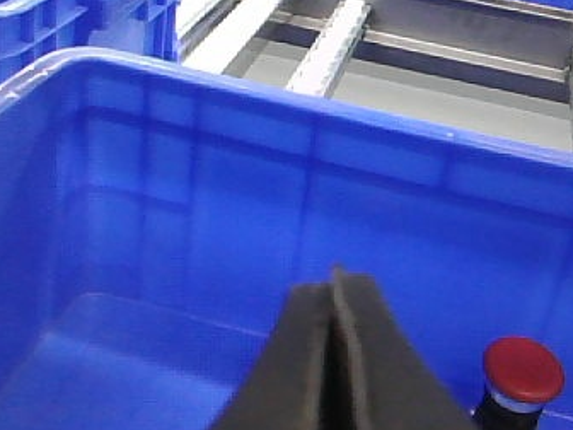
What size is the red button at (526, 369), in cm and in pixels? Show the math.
True size ≈ 3.6 cm
Edges: (484, 364), (563, 375)
Size in the image = sqrt((563 - 484)^2 + (375 - 364)^2) = 80 px
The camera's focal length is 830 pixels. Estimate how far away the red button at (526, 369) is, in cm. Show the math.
Distance from the camera = focal length * true size / size in the image = 830 * 3.6 / 80 = 37.4 cm
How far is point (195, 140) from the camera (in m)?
0.434
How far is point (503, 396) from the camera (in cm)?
38.1
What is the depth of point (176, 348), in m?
0.466
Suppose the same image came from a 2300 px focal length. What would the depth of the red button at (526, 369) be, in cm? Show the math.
Distance from the camera = focal length * true size / size in the image = 2300 * 3.6 / 80 = 103.5 cm
